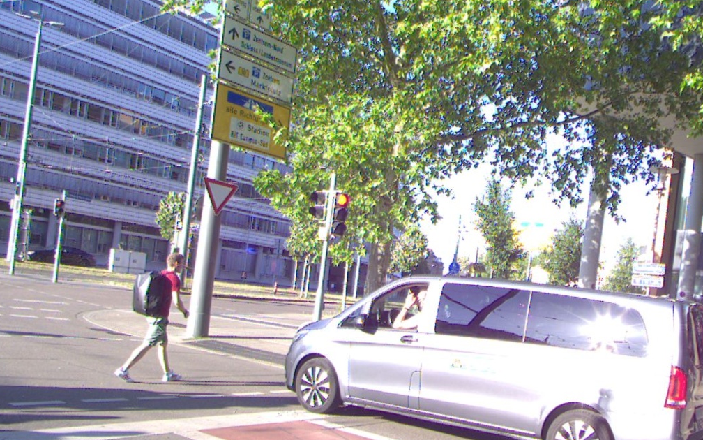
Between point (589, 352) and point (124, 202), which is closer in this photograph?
point (589, 352)

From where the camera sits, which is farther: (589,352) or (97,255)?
(97,255)

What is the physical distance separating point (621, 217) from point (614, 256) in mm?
34837

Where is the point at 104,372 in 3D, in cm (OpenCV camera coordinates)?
(-342, 207, 997)

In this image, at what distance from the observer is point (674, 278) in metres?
38.9

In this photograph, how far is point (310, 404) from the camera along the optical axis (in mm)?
8462

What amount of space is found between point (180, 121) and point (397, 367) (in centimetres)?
6837

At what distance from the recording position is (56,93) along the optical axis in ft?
209

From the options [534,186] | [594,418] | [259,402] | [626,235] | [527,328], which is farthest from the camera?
[626,235]

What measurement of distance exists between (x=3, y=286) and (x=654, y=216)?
32.4 metres

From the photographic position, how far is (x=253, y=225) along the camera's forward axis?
7996 centimetres

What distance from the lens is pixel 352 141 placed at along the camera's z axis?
14407 millimetres

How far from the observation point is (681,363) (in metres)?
5.91

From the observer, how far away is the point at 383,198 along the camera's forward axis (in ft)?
58.9

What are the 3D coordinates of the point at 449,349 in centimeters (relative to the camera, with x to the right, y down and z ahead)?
(108, 136, 740)

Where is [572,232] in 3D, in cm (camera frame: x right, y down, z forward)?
(1477, 74, 4479)

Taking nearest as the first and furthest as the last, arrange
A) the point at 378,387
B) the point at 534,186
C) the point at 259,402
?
the point at 378,387
the point at 259,402
the point at 534,186

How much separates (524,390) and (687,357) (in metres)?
1.64

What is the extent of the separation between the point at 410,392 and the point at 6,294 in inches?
711

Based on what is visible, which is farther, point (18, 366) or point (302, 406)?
point (18, 366)

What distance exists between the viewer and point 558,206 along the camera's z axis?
1926 centimetres

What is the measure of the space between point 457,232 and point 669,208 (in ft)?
61.4

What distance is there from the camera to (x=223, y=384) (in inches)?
401
